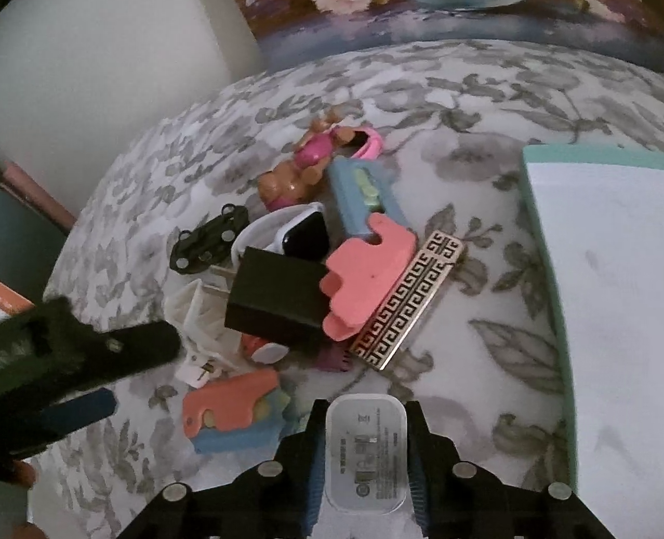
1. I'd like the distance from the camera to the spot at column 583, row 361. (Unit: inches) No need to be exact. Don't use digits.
Four inches.
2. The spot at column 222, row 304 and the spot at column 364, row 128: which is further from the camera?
The spot at column 364, row 128.
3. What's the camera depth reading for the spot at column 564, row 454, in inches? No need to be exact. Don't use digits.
Four inches.
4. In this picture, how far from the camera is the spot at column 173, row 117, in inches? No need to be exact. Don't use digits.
Twenty-two inches.
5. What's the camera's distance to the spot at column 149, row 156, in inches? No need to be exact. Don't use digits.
Nineteen inches.
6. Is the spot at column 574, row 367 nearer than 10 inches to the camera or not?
Yes.
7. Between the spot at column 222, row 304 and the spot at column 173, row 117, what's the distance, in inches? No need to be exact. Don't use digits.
Twenty-four inches.
